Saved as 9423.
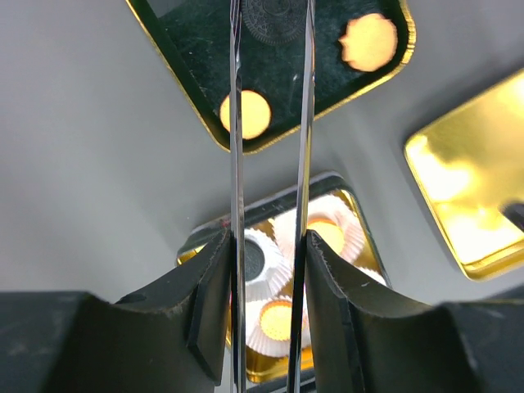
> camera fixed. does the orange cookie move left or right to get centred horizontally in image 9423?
left
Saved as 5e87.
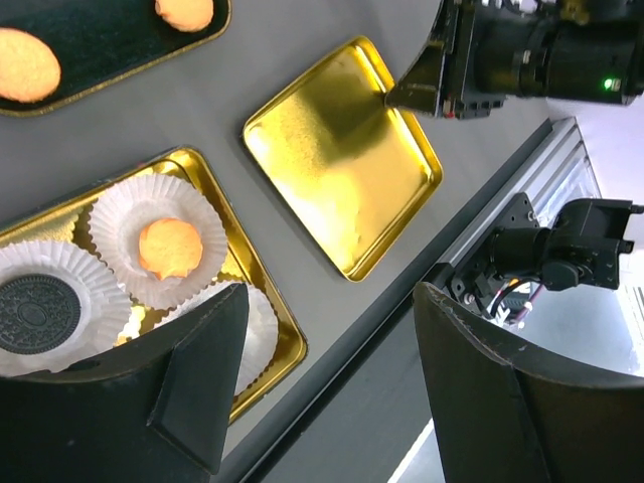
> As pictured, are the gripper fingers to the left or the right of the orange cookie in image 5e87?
right
